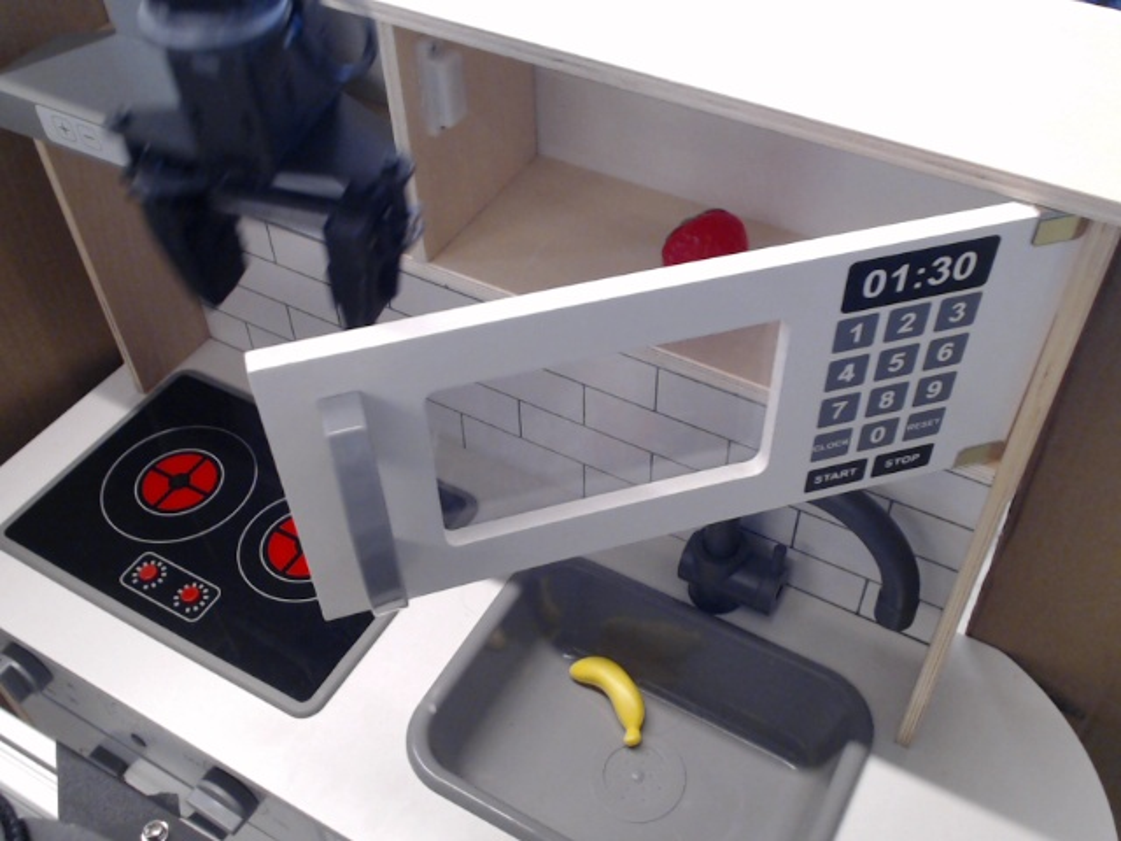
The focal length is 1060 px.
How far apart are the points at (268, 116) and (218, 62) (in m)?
0.020
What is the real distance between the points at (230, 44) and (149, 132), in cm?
6.4
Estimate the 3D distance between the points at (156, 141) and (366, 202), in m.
0.069
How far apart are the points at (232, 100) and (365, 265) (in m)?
0.060
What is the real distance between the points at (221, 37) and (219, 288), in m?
0.114
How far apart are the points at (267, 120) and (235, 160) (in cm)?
2.0
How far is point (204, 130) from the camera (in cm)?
31.3
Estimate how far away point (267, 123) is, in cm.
30.5
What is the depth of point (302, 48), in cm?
31.4
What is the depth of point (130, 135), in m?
0.330
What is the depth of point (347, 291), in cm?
34.0
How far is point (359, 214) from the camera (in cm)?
32.4
